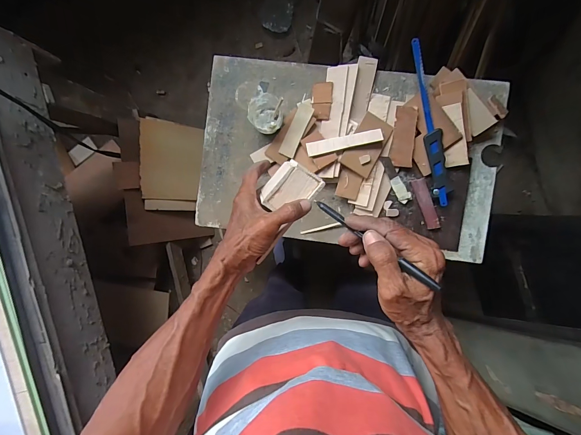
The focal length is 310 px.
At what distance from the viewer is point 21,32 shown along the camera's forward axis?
124.5 centimetres

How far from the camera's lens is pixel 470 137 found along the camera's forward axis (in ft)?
1.824

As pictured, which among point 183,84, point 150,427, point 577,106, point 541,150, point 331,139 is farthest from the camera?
point 183,84

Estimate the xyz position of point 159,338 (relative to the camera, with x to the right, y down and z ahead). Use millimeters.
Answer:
(-131, 121, 308)

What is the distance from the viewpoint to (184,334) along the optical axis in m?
0.310

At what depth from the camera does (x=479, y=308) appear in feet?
3.650

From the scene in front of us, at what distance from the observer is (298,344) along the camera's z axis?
0.381 metres

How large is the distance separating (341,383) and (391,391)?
107mm

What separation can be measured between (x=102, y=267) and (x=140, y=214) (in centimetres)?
40.9

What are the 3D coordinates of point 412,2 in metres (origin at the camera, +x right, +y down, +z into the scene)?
(0.309, -0.545, 0.777)

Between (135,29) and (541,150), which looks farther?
(135,29)

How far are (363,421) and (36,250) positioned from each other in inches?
24.84

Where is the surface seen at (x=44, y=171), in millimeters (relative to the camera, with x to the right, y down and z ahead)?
(-499, -94, 625)

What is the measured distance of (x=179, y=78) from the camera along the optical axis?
3.935 feet

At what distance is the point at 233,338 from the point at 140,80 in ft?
3.774

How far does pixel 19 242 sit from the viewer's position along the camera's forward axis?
0.534 m

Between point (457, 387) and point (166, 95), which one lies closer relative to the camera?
point (457, 387)

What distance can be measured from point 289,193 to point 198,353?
0.199 m

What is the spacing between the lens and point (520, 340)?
787 millimetres

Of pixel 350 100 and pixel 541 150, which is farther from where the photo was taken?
pixel 541 150

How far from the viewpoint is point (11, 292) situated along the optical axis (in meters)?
0.508

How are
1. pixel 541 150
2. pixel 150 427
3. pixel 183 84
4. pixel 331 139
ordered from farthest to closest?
pixel 183 84
pixel 541 150
pixel 331 139
pixel 150 427

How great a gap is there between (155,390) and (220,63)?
0.573 meters
